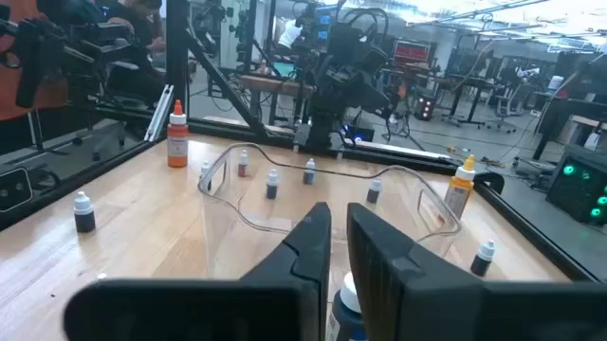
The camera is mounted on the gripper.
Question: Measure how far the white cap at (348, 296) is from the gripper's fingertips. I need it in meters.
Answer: About 0.123m from the white cap at (348, 296).

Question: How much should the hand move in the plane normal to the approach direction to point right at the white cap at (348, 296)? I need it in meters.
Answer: The gripper should go 0.019m right and 0.099m down.

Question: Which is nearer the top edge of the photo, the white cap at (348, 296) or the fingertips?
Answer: The fingertips are nearer the top of the photo than the white cap at (348, 296).

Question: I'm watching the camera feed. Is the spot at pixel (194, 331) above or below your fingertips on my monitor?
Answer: In the image, the spot at pixel (194, 331) is below the fingertips.

